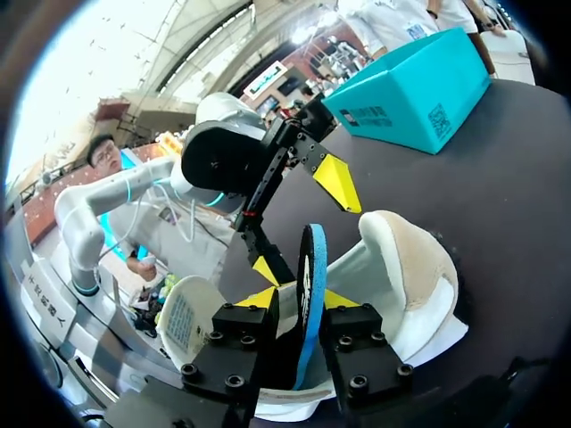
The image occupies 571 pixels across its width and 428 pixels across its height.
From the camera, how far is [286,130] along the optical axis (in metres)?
0.150

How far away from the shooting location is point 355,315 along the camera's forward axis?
74 millimetres

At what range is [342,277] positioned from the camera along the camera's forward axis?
12.4 cm

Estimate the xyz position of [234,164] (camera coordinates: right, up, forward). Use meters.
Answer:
(-0.063, 0.054, 0.172)

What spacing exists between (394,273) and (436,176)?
0.699 feet

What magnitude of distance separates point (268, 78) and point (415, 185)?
7.385 metres

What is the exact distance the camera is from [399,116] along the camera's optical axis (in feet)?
0.741

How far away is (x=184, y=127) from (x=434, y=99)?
782.5 cm

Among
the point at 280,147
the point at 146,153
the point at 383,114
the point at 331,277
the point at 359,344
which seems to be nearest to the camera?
the point at 359,344

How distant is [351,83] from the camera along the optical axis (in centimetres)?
44.7

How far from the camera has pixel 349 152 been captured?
0.462 meters

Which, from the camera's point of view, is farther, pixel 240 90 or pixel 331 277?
pixel 240 90

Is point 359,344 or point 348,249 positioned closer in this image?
point 359,344

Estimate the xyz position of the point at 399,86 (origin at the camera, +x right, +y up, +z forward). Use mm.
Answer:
(128, 169, 167)

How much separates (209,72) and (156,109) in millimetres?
2259

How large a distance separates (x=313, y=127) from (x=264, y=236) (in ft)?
5.401

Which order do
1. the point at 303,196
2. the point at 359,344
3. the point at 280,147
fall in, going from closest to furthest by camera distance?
the point at 359,344 < the point at 280,147 < the point at 303,196

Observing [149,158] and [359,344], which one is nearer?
[359,344]

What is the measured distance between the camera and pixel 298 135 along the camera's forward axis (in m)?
0.146

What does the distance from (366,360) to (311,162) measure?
12.4 cm

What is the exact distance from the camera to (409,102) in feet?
0.591

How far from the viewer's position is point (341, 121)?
493mm

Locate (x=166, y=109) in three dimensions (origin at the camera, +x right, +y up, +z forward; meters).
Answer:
(-4.365, 3.655, 4.275)
